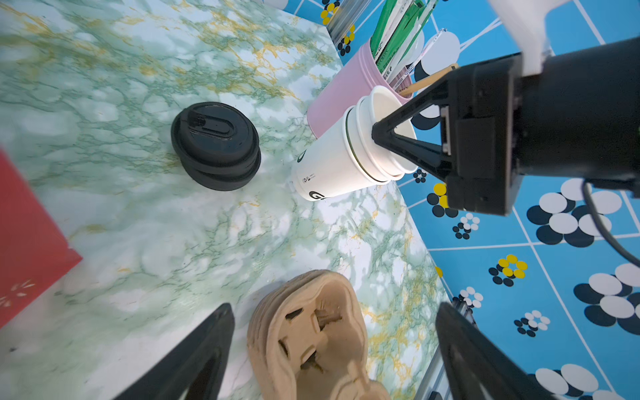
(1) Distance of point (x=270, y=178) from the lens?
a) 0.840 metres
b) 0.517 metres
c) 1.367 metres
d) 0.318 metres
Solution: d)
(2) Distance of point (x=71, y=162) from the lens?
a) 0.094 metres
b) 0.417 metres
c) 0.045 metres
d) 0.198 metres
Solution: d)
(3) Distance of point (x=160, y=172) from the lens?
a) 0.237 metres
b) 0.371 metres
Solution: a)
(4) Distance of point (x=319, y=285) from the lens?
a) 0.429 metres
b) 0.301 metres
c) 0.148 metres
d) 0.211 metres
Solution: d)
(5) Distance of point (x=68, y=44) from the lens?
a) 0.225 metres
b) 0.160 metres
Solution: a)
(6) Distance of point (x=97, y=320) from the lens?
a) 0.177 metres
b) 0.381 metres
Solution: a)
